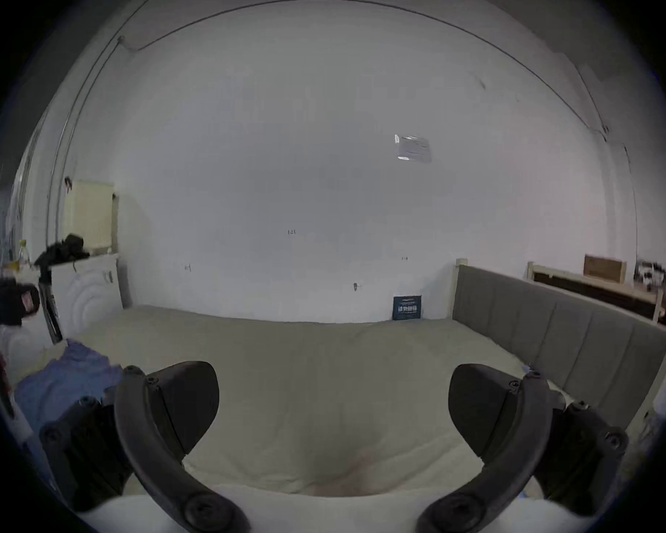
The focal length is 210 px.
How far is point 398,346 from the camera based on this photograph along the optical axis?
2.574ft

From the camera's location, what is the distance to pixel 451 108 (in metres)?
0.990

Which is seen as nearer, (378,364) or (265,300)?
(378,364)

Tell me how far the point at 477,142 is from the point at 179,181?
1952mm

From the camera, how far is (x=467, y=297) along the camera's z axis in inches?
36.28

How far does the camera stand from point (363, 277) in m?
1.103

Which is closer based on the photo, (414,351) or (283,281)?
(414,351)

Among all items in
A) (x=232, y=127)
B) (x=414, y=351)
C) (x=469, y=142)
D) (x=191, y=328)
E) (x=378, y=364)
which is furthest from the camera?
(x=469, y=142)

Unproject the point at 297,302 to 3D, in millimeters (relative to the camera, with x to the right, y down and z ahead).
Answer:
(-190, 191, 1091)

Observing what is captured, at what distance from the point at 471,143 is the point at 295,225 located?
1292 mm

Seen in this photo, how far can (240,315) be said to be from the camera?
1076mm

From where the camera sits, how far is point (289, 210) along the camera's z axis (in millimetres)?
1028

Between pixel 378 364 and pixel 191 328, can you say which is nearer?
pixel 378 364

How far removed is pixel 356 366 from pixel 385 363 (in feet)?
0.348

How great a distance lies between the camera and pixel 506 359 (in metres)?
0.540

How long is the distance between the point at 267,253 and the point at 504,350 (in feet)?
3.906

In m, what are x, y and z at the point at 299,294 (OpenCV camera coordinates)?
(-0.179, 0.150, 1.087)

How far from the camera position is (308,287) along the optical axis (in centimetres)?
108.6

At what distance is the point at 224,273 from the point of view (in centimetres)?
104.4

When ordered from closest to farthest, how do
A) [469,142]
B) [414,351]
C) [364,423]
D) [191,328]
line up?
[364,423] < [414,351] < [191,328] < [469,142]

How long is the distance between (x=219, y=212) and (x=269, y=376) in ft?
2.852

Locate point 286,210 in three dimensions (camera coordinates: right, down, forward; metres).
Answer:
(-0.239, -0.286, 1.027)

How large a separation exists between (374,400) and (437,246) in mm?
935
